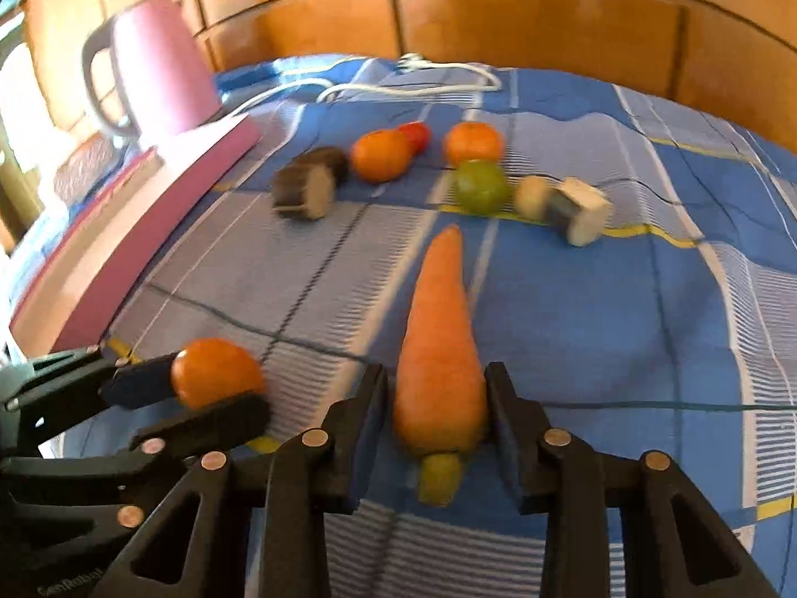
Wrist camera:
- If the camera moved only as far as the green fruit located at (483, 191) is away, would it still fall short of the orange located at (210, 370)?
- no
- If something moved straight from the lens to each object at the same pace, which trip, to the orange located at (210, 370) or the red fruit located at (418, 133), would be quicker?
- the orange
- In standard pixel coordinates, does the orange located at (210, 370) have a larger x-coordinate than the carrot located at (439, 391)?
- no
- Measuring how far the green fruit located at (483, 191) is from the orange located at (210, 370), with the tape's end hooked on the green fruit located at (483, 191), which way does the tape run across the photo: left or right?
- left
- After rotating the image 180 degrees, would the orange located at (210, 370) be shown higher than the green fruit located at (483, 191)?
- yes
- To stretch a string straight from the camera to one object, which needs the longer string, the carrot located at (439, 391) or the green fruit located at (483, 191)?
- the green fruit
